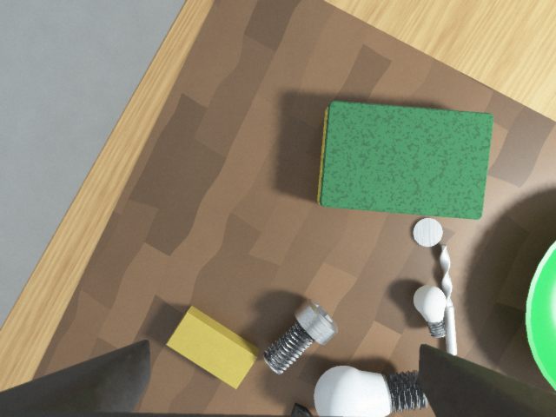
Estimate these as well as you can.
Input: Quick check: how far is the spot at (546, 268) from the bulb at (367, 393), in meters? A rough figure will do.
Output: I get 0.15 m.
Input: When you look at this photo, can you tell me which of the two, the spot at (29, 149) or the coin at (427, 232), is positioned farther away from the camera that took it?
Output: That's the spot at (29, 149).
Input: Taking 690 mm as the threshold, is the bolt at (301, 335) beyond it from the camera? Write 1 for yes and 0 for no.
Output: 0
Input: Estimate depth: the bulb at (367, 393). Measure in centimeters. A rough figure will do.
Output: About 27 cm.
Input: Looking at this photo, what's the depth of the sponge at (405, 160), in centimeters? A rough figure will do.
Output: It's roughly 27 cm from the lens.
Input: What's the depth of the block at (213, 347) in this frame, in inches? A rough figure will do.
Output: The depth is 11 in.
